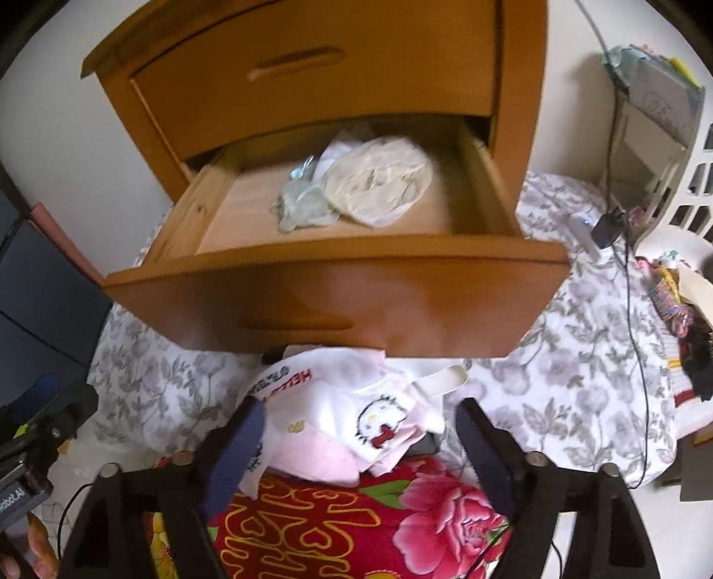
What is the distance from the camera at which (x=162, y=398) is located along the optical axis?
0.400 metres

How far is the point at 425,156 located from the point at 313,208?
16.4cm

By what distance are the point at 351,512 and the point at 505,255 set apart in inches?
7.92

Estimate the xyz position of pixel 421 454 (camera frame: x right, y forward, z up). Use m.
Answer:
(0.073, 0.275, -0.181)

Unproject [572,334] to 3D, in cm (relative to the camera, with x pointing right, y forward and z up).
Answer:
(33.8, 35.3, -6.0)

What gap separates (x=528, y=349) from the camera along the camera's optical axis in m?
0.355

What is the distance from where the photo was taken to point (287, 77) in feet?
0.719

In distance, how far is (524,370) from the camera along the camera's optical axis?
341 millimetres

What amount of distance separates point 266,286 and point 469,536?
0.829 feet

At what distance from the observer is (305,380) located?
0.224m

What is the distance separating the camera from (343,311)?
198 millimetres

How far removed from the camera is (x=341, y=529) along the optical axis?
0.488 ft

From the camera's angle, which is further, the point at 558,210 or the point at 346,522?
the point at 558,210

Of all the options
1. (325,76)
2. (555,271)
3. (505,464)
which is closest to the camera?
(505,464)

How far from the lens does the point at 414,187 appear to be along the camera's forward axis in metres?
0.317

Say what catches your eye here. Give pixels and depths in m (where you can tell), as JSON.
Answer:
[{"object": "white cartoon-cat underwear", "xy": [352, 407], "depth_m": 0.219}, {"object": "white plastic chair", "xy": [680, 188]}, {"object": "red flowered blanket", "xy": [352, 520], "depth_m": 0.156}]

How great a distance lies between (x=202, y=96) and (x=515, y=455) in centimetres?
37.4
